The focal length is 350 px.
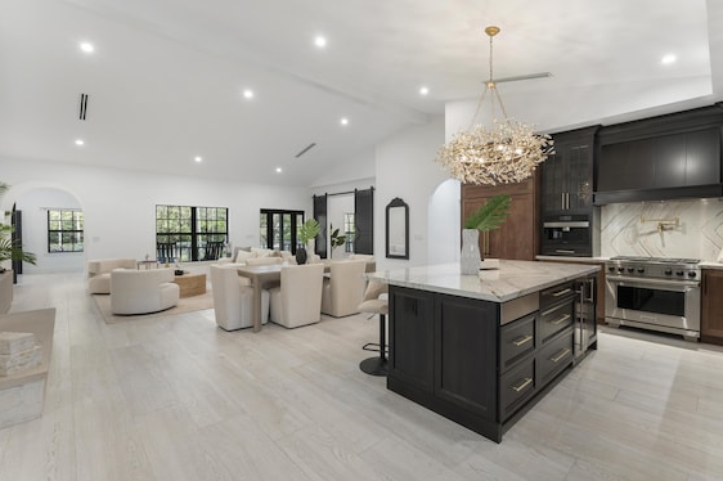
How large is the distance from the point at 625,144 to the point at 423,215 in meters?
3.74

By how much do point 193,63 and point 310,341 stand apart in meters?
4.61

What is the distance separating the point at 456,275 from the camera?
293cm

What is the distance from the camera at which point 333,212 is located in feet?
40.4

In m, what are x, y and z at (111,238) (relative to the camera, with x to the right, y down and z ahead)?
(-6.50, -0.06, 9.35)

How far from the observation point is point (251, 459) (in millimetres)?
2078

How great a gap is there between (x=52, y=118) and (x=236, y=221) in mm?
5294

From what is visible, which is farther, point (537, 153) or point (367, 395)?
point (537, 153)

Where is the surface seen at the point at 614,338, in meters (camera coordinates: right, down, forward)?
(3.06, 1.19, 4.16)

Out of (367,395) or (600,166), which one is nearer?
(367,395)

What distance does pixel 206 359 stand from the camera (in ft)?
11.9

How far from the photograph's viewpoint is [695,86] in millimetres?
3716

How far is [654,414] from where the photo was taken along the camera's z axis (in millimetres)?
2491

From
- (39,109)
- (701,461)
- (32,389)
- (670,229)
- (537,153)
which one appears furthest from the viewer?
(39,109)

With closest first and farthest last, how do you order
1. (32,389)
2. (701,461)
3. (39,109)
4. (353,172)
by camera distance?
(701,461)
(32,389)
(39,109)
(353,172)

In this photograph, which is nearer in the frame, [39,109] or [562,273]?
[562,273]

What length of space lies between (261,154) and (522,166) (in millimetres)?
7503

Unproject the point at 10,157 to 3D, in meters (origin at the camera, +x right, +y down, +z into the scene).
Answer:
(-7.94, -1.89, 8.20)

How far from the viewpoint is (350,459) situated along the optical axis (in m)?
2.05

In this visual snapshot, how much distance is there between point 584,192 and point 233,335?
5.08m

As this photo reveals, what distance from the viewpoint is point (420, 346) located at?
8.57 ft

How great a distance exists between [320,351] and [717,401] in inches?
134

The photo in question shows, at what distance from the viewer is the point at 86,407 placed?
2.70 m
